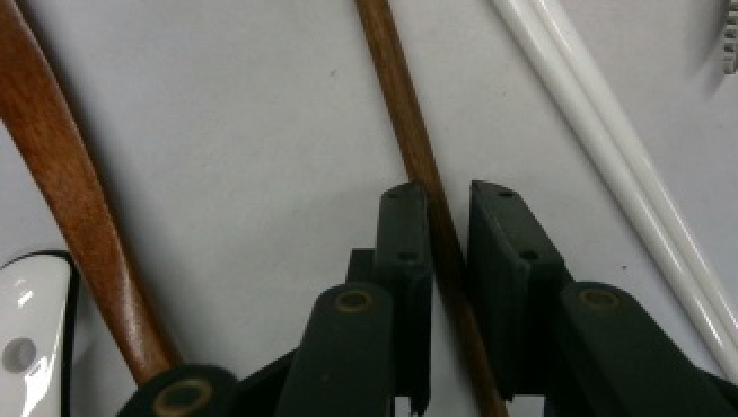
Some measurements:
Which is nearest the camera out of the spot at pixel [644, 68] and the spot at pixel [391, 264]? Of the spot at pixel [644, 68] and the spot at pixel [391, 264], nearest the camera position is the spot at pixel [391, 264].
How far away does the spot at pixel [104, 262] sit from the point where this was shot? The spot at pixel [104, 262] has a depth from the camera of 4.0 in.
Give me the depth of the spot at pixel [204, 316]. The spot at pixel [204, 316] is at a depth of 4.4 in.
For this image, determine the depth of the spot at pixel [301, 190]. The spot at pixel [301, 190] sits 4.4 in from the camera.
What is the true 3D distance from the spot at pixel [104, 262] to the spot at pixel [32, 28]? The spot at pixel [104, 262] and the spot at pixel [32, 28] sit about 2.1 in from each other.
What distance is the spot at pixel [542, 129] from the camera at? The spot at pixel [542, 129] sits 4.4 in from the camera.
